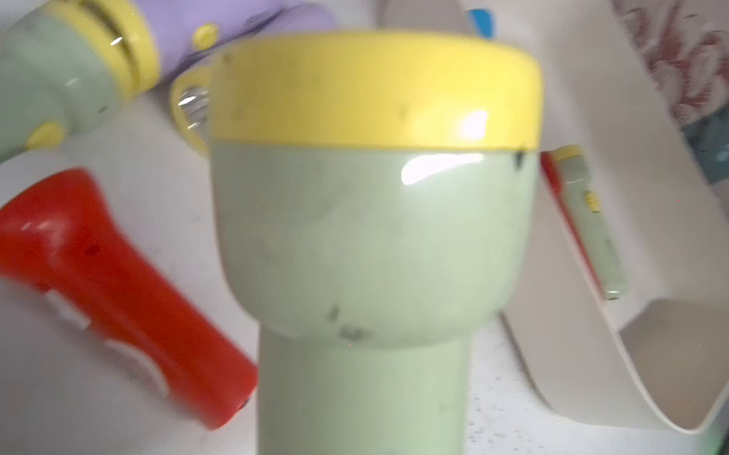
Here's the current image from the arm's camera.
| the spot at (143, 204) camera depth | 19.9 cm |
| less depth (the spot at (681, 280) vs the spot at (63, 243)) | The spot at (63, 243) |
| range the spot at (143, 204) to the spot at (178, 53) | 7.2 cm |
